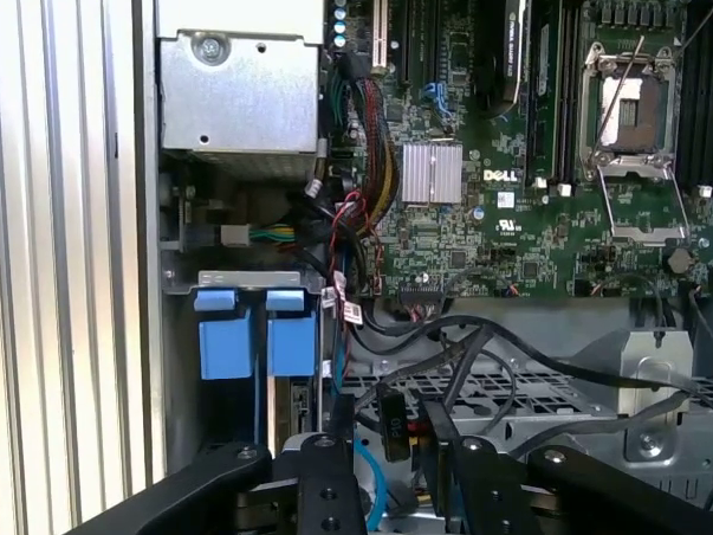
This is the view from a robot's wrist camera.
**Depth of the spot at (466, 124) from the viewer? (Unit: millimeters)**
344mm

**What distance separates the spot at (472, 56) from the camera? (Unit: millimeters)**
340mm

**Answer this for the image: the spot at (419, 247) closer to the camera than the spot at (377, 187)? Reply YES or NO.**
NO

**Could you estimate how far the spot at (591, 91) is from the camera? (Unit: millimeters)**
352mm

**Distance, the spot at (361, 332) to the spot at (472, 56)? (Unit: millimeters)**
219mm

**Is the spot at (361, 332) more than 100mm from where the picture was taken? Reply YES or NO.**
YES

